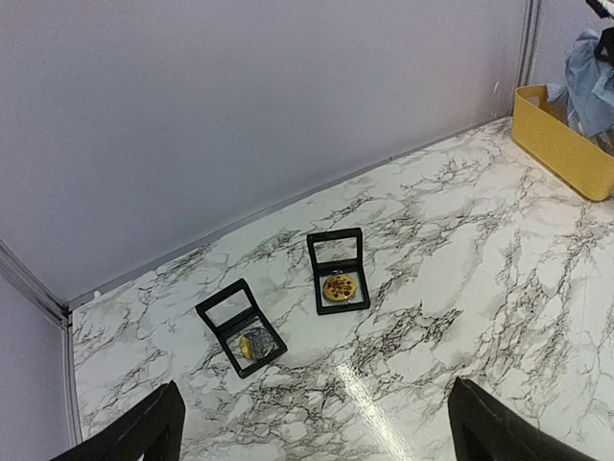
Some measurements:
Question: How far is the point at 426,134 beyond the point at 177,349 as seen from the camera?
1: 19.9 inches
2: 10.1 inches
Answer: 2

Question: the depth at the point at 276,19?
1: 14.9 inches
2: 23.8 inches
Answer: 1

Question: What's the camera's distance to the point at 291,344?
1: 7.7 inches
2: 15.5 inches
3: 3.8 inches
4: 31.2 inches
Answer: 2

